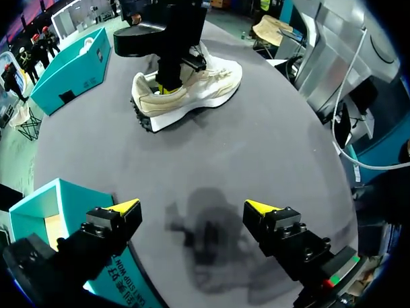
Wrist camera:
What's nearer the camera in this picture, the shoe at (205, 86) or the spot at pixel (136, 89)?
the spot at pixel (136, 89)
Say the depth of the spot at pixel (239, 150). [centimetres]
28.7 centimetres
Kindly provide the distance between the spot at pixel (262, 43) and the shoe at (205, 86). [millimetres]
2372 millimetres
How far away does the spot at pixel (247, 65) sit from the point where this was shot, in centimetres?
41.3 centimetres
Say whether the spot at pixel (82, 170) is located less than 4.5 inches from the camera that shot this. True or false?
false
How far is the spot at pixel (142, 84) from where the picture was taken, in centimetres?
20.8 centimetres
